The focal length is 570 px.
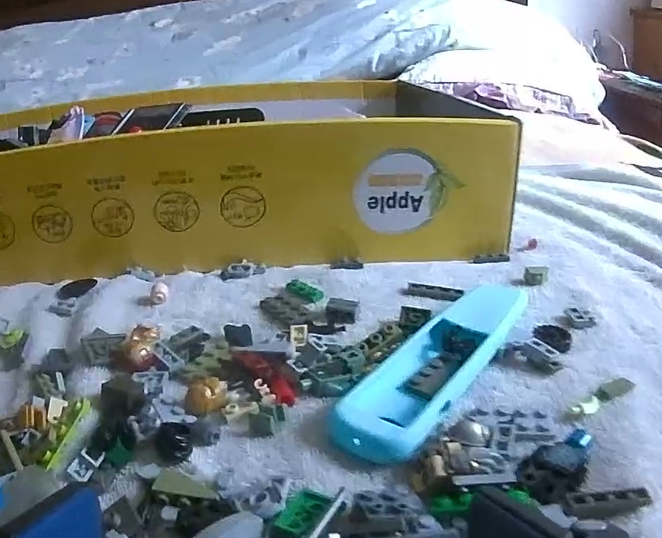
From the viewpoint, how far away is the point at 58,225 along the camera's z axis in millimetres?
339

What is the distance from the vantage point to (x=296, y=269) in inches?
14.56

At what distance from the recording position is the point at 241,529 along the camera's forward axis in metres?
0.16

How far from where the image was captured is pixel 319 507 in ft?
0.57

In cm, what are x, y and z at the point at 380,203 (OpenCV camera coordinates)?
(3.1, -4.1, 36.2)

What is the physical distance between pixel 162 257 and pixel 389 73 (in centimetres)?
110.4

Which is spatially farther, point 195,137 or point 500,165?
point 500,165

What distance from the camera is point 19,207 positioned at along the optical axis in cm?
33.0

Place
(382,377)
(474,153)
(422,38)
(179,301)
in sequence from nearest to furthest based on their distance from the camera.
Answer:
(382,377)
(179,301)
(474,153)
(422,38)

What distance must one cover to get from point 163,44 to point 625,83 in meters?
1.30

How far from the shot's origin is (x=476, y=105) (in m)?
0.42

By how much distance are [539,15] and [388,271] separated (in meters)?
1.43

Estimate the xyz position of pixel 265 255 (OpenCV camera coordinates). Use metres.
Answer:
(-0.041, -0.009, 0.367)

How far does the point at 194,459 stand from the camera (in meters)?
0.20

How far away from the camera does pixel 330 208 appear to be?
35.9 centimetres

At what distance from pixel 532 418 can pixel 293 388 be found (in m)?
0.10

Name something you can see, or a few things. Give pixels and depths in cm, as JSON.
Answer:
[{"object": "light blue silicone case", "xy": [421, 368], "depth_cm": 24.5}]

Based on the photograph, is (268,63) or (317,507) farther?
(268,63)
